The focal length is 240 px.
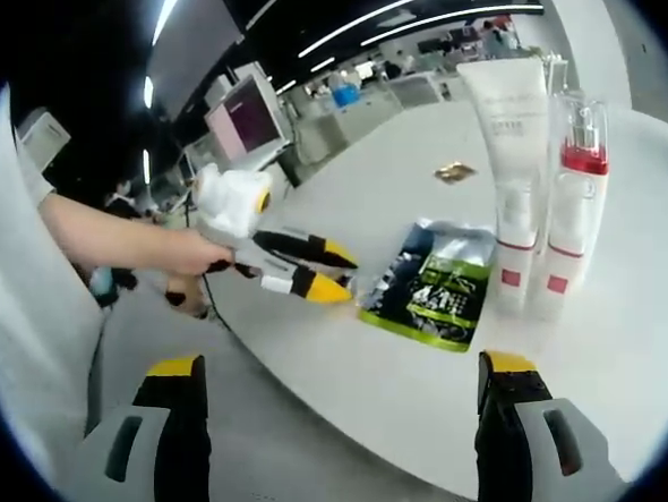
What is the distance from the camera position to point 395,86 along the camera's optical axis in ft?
5.400

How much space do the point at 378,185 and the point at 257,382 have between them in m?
0.400

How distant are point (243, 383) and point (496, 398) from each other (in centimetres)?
26.7

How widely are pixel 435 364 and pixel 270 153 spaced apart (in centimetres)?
61.6

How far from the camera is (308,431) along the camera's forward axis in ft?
0.553

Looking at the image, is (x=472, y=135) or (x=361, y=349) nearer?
(x=361, y=349)

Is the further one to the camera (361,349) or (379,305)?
(379,305)

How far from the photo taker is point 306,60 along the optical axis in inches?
137.89

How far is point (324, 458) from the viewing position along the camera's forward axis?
14.0 cm

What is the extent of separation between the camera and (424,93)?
1.522 m

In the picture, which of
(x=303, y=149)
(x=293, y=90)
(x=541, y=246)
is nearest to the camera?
(x=541, y=246)

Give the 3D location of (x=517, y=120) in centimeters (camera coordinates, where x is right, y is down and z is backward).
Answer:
(11.7, -8.4, -10.2)

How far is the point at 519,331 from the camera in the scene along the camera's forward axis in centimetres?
14.3

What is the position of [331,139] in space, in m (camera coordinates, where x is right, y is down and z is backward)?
(-0.047, -1.550, -3.104)

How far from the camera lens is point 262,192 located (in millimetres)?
220

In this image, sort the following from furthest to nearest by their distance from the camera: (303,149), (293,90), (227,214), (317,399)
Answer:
(293,90), (303,149), (227,214), (317,399)

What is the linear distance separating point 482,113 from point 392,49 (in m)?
4.781

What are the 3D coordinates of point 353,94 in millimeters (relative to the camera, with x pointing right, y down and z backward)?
(234, -1960, -2542)

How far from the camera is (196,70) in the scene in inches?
18.21

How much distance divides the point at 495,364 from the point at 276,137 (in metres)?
0.701

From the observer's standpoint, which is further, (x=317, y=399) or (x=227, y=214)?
(x=227, y=214)

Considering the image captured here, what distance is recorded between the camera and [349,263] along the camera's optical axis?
0.295 m

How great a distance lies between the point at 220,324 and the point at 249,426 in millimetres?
200
